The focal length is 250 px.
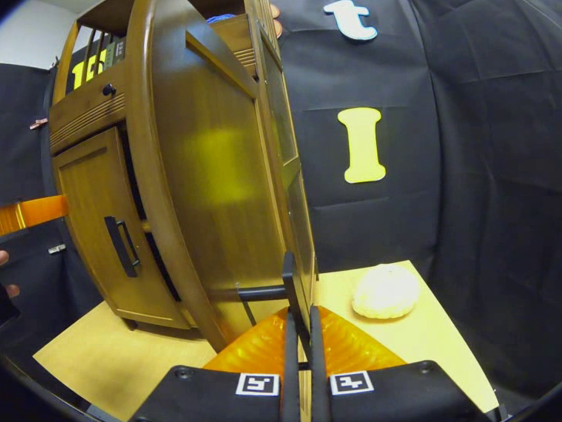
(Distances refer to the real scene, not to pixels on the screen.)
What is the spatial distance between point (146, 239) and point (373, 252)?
952 mm

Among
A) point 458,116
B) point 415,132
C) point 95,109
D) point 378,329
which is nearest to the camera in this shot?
point 95,109

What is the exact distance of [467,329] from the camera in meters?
0.780

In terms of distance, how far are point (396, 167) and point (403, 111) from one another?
28.2 centimetres

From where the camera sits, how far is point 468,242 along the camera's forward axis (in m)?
0.819

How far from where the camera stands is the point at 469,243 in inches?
32.15

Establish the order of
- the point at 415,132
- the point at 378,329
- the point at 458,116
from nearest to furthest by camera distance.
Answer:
the point at 378,329 < the point at 458,116 < the point at 415,132

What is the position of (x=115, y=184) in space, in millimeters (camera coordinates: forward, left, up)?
(411, 332, 53)

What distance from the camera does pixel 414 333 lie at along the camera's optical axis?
45.5cm

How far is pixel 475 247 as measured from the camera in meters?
0.777

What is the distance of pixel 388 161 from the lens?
3.120 ft

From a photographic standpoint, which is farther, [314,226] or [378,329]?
[314,226]

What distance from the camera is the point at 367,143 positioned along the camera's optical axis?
92.9 centimetres

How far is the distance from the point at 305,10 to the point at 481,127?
0.930 meters

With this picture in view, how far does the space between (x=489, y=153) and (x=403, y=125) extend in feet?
1.324

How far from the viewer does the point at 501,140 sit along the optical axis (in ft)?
1.804

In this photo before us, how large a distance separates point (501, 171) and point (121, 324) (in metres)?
1.457

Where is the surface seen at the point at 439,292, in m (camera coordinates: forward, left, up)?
(1.030, -0.805, -0.495)

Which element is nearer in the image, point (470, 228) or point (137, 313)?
point (137, 313)

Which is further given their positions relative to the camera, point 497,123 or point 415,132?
point 415,132

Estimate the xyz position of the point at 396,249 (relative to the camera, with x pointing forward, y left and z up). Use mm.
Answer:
(1075, -548, -217)

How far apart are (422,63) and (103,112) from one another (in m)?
1.234

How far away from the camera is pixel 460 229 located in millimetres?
867
